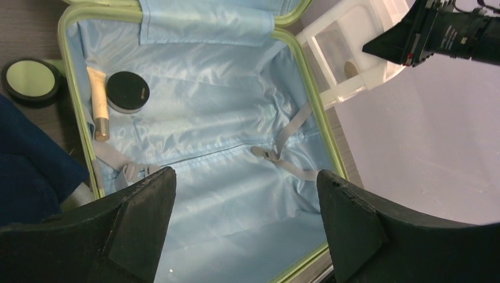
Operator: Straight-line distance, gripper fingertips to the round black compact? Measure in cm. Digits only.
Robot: 32.2
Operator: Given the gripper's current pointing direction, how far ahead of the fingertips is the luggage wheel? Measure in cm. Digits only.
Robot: 17.7
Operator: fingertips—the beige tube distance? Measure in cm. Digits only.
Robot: 29.9
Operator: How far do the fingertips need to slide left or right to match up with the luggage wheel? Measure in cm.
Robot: left by 26.9
